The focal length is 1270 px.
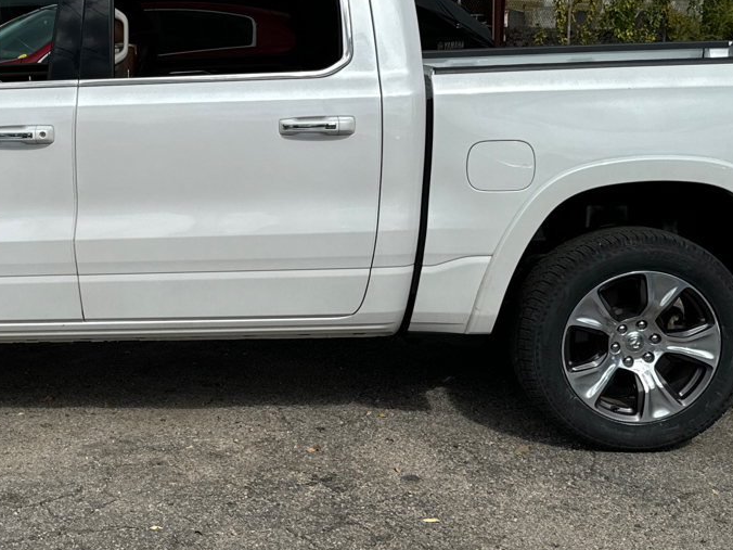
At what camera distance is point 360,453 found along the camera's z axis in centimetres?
486

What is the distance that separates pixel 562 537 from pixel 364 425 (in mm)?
1147

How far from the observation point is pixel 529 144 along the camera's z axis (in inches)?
183

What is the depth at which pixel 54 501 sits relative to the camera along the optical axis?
168 inches

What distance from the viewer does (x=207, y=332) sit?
471 cm

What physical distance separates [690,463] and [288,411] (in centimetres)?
154

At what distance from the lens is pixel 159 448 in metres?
4.80

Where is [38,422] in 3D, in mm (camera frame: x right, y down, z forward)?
(-1318, 597, 5007)

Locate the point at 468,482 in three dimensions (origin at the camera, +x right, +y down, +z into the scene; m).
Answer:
(0.35, 0.74, 4.65)

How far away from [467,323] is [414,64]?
98 cm

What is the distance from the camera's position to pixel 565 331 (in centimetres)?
480

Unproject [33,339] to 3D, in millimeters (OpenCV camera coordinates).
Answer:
(-1243, 241, 4639)

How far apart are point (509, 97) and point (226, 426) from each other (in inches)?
66.6

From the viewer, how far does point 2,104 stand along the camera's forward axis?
4.41 metres

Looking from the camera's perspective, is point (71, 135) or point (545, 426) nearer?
point (71, 135)

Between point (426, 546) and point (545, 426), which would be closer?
point (426, 546)

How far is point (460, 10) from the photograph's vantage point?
12347mm

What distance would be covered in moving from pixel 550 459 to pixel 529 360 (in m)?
0.39

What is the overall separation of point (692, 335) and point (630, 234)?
0.43 m

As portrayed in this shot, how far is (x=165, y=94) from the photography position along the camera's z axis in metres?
4.48

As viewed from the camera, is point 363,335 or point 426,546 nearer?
point 426,546
